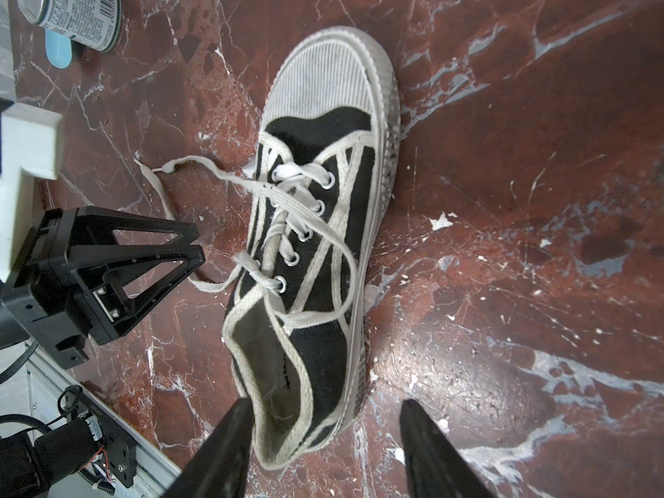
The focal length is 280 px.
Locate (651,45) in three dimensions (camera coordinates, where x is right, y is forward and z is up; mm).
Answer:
(138, 127, 83)

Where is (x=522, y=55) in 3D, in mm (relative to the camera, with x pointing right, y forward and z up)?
(97, 147, 92)

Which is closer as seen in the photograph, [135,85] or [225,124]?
[225,124]

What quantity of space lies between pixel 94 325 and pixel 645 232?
1.027ft

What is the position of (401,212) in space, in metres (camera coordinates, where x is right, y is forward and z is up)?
(0.045, 0.183, 0.022)

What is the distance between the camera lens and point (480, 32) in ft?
0.507

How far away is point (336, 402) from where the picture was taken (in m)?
0.152

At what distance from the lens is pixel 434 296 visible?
0.178 m

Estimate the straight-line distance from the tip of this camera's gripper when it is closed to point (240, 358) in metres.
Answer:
0.091

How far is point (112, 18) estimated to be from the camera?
0.973 ft

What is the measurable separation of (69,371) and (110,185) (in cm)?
34.6

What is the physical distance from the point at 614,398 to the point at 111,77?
0.508 m

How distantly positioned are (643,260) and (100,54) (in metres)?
0.514

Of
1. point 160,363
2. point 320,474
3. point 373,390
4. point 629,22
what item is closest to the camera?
point 629,22

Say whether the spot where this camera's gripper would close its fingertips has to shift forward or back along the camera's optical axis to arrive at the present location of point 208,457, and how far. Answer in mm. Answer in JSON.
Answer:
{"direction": "back", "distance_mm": 27}

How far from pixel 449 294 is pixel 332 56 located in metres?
0.145

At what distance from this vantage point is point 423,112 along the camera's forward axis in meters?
0.172

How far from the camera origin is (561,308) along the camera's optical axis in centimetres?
15.0

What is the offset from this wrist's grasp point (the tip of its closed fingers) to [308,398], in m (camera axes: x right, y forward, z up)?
(-0.008, 0.048, -0.020)

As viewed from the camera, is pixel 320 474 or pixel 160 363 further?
pixel 160 363

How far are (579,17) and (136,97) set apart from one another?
37.6 cm

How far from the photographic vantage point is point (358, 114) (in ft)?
0.490

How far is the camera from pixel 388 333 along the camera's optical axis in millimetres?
195

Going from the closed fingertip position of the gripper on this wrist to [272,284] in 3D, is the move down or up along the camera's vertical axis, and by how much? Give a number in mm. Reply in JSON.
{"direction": "up", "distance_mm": 34}

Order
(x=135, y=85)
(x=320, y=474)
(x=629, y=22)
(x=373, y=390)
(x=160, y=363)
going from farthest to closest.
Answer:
(x=160, y=363)
(x=135, y=85)
(x=320, y=474)
(x=373, y=390)
(x=629, y=22)

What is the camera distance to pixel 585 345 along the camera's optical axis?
14.7cm
